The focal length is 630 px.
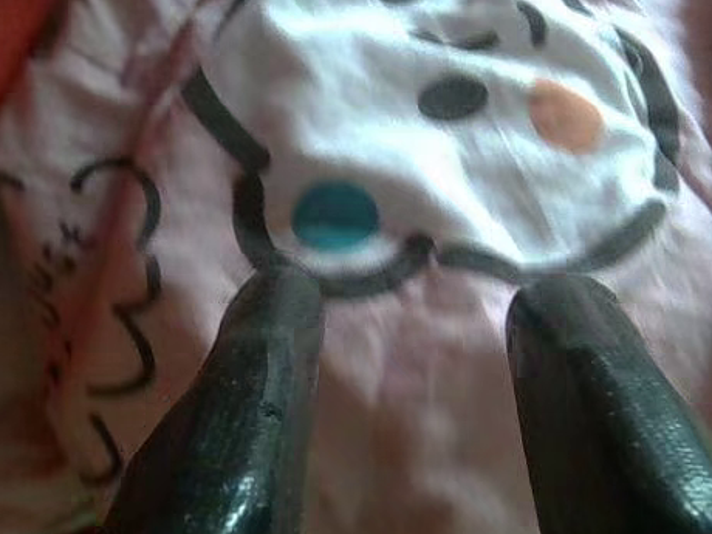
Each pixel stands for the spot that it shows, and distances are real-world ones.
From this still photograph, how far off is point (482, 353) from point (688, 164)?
0.109 metres

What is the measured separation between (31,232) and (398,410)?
0.149m

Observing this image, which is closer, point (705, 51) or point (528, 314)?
point (528, 314)

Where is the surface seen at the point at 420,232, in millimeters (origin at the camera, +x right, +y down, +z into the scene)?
(19, -10, 189)

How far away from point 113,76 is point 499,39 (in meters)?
0.147

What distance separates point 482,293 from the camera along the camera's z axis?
0.183 m

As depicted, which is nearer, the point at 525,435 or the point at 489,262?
the point at 525,435

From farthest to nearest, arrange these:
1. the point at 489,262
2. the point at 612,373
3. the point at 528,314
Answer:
the point at 489,262 > the point at 528,314 > the point at 612,373

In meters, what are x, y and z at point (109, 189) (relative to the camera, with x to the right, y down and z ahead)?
(-0.091, -0.028, 0.232)

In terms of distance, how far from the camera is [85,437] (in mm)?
213

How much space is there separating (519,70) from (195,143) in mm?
114

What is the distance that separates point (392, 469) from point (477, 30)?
6.11 inches

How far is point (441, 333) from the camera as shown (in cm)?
17.9

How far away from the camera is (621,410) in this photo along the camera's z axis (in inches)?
2.41

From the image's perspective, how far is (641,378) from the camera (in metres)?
0.065

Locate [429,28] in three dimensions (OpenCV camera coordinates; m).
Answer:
(0.026, -0.085, 0.223)

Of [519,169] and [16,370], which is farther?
[16,370]

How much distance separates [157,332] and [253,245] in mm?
40

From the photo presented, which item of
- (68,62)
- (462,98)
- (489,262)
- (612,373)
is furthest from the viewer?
(68,62)

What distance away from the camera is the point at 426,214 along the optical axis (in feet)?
0.627

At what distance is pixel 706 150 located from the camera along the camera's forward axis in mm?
222

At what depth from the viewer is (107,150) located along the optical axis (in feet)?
0.776

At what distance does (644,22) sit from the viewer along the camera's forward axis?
0.849ft
